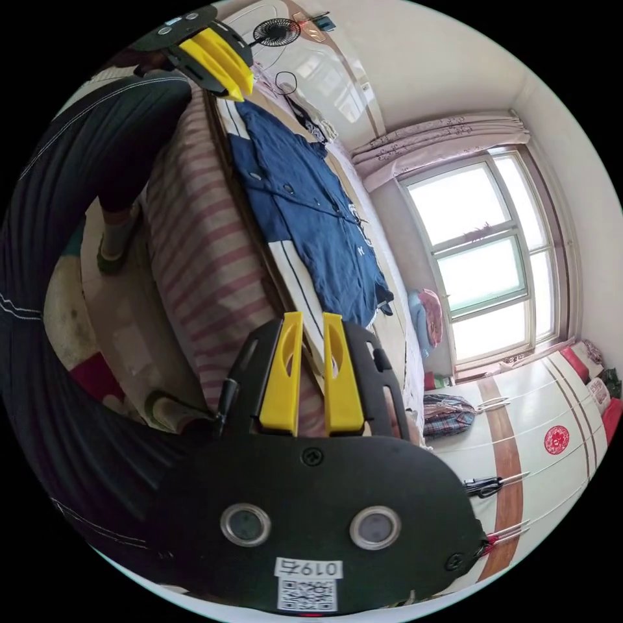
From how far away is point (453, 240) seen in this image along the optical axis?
3.54 meters
